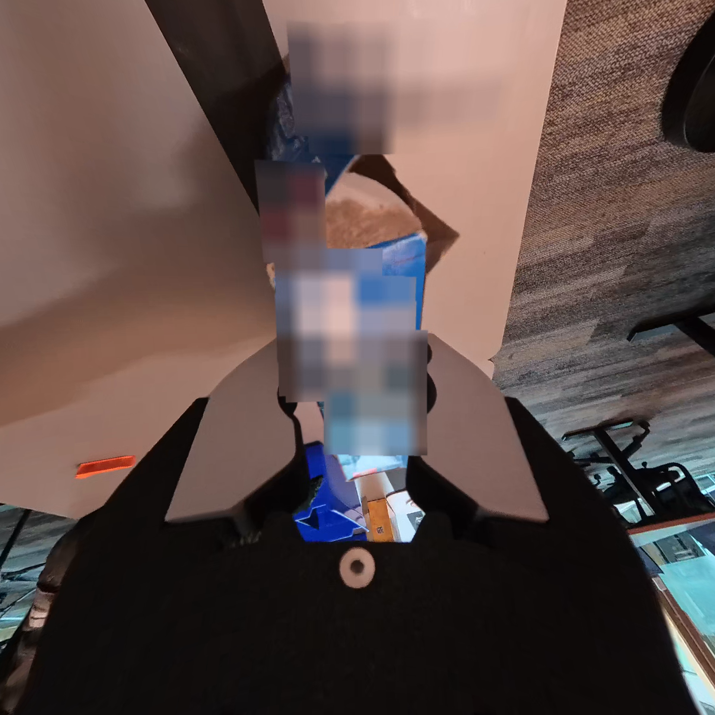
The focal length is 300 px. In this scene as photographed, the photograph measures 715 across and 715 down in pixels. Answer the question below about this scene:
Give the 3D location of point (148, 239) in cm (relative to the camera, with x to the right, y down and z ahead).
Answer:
(-14.2, -8.0, 20.4)

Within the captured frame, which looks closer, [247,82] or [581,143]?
[247,82]

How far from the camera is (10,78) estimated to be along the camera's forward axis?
14.1cm

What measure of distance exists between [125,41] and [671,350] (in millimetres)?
2588

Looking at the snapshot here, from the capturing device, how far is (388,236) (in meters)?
0.140

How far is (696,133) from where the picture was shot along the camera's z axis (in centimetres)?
82.6

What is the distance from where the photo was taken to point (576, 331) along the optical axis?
150.9 cm

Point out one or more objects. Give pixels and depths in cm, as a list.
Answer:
- small orange strip (105, 465): 39.3 cm
- table (116, 193): 18.1 cm
- box (402, 255): 9.0 cm

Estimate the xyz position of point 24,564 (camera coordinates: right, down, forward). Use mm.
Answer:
(-2930, 1821, 2641)

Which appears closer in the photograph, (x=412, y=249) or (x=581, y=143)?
(x=412, y=249)

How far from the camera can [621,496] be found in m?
2.509

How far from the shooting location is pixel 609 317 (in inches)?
57.80

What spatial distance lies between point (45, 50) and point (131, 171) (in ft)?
0.166

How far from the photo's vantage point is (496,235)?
0.243 metres

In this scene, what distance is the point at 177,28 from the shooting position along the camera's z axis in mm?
138

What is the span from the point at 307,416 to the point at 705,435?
4709mm

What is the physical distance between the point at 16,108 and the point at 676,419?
13.085ft

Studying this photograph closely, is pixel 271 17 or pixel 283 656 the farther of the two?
pixel 271 17
